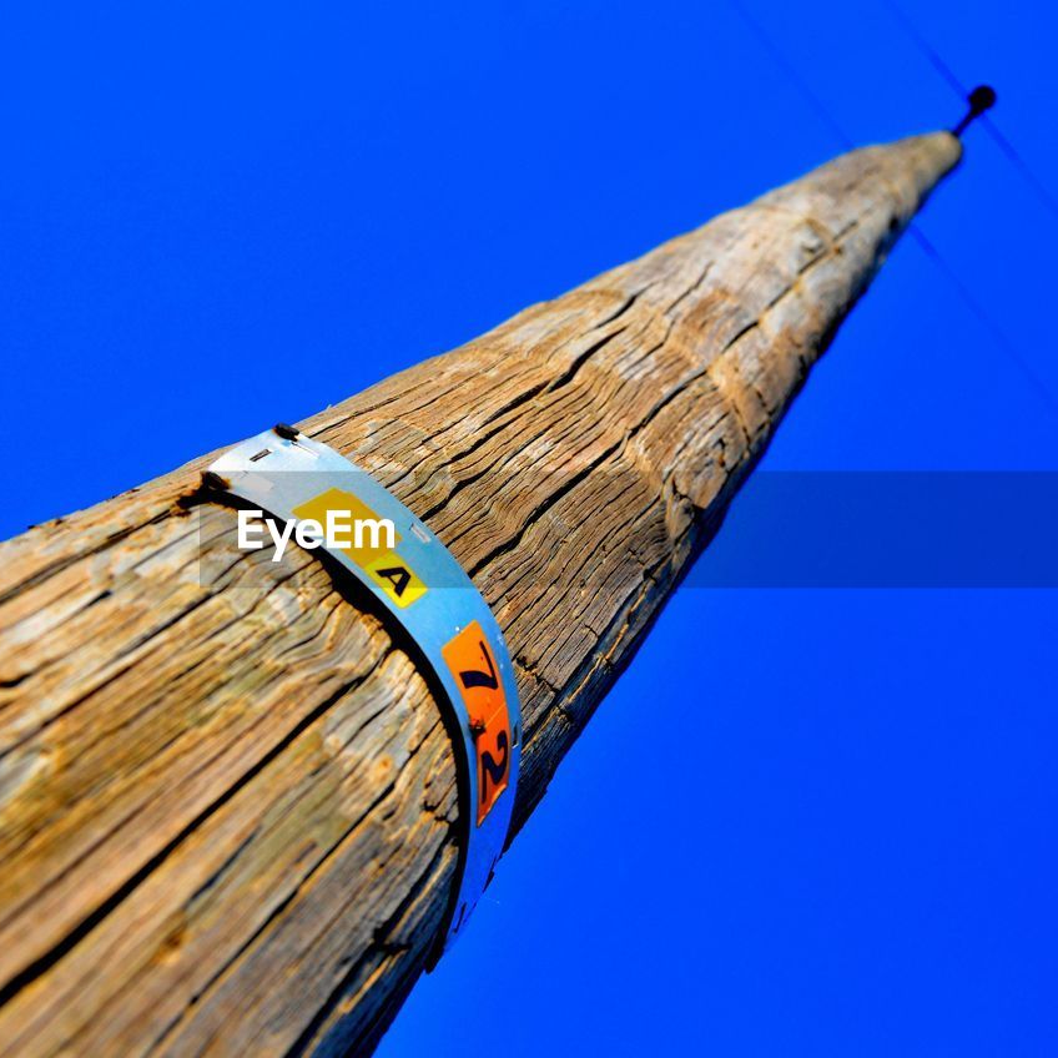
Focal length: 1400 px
Depth reading at the orange sticker at pixel (483, 711)? Report lengths in inches. Answer in a sentence.
Seen from the camera, the orange sticker at pixel (483, 711) lies at a depth of 23.6 inches.
Depth reading at the yellow sticker at pixel (364, 542)? Report lengths in inches. Answer in a sentence.
Seen from the camera, the yellow sticker at pixel (364, 542) lies at a depth of 22.8 inches.
Depth reading at the point at (286, 699)? Report lengths in inches. Answer in a sentence.
Seen from the camera, the point at (286, 699) lies at a depth of 20.5 inches.
Depth reading at the point at (517, 477)? Report lengths in inches. Answer in a sentence.
Seen from the camera, the point at (517, 477) lies at a depth of 27.2 inches.
Depth reading at the point at (85, 895)? Report lengths in inches. Answer in a sentence.
Seen from the camera, the point at (85, 895) lies at a depth of 17.3 inches.
